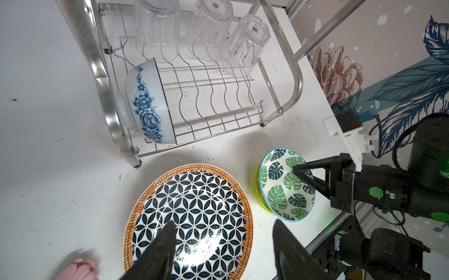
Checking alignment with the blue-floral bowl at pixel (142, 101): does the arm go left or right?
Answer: My answer: left.
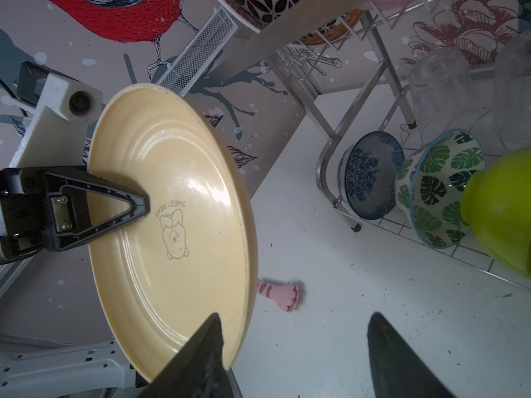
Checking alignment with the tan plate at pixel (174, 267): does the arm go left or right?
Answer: My answer: left.
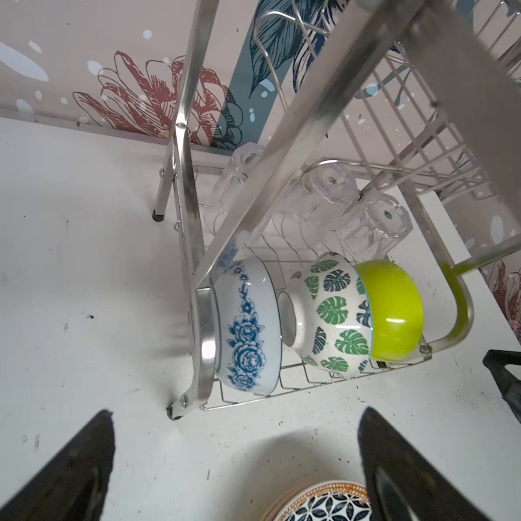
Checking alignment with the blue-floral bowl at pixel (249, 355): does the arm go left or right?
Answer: My answer: right.
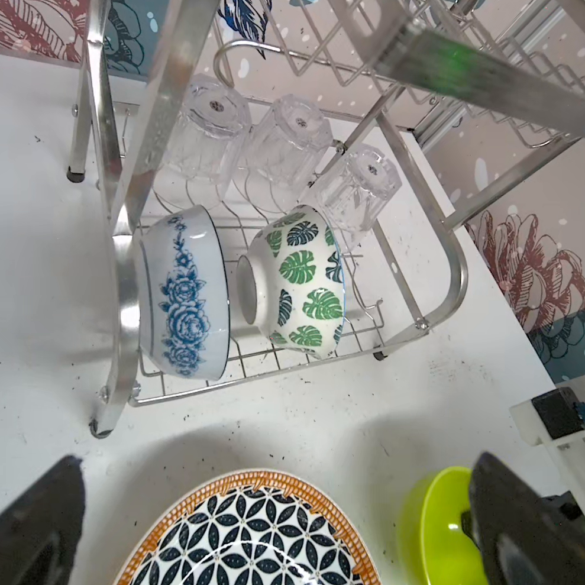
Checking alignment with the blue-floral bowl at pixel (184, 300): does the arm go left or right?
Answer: My answer: left.
